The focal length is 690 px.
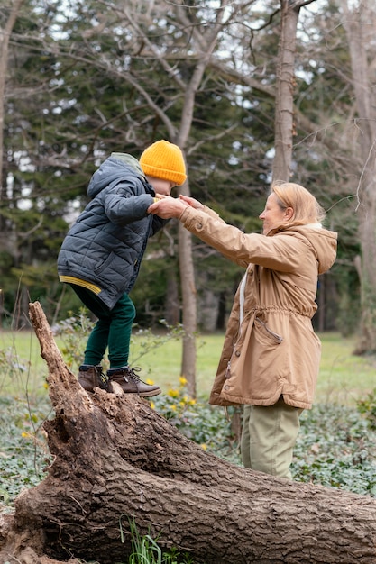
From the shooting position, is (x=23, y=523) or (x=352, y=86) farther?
(x=352, y=86)

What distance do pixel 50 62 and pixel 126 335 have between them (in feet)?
30.5

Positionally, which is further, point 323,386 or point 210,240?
point 323,386

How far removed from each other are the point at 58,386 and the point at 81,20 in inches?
304

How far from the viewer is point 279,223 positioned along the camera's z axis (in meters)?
3.77

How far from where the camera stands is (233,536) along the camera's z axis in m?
3.17

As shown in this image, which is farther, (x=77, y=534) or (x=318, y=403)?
(x=318, y=403)

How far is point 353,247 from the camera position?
20.8 m

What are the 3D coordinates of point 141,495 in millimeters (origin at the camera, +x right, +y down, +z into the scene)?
(-215, 979, 3172)

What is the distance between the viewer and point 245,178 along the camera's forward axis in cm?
1280

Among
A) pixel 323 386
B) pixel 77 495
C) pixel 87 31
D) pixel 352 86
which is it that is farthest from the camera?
pixel 352 86

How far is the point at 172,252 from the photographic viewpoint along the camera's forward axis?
9750 mm

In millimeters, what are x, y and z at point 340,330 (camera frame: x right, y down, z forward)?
(6004, 1901, 27234)

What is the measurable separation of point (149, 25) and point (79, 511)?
8.21 m

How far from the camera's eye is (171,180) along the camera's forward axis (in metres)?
4.04

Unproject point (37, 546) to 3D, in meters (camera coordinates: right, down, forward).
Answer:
(-0.68, 1.20, 3.13)

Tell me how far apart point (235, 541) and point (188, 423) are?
2.88 meters

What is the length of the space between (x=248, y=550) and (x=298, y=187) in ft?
6.21

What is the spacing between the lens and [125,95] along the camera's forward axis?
1509 centimetres

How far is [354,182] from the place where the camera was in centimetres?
901

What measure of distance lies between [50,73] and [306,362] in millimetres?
8673

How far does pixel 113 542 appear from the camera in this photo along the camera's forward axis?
3.19 meters

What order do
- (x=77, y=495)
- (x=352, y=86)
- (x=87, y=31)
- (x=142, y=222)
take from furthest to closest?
(x=352, y=86) > (x=87, y=31) > (x=142, y=222) > (x=77, y=495)
